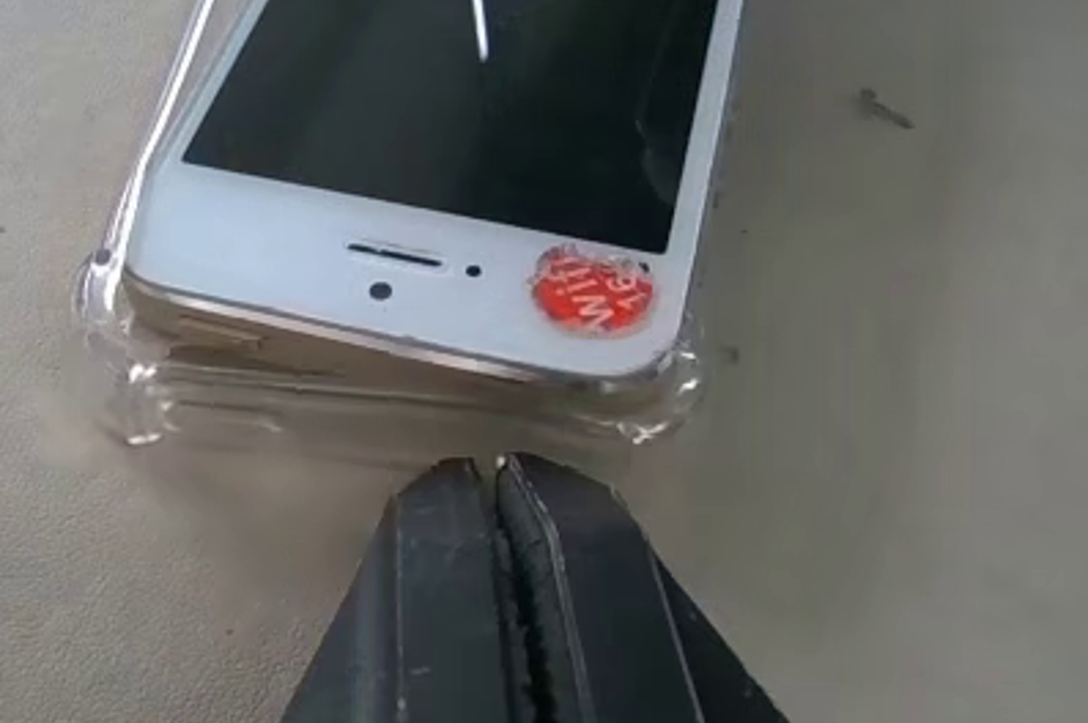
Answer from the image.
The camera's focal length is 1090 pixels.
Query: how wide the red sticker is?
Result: about 0.4 in
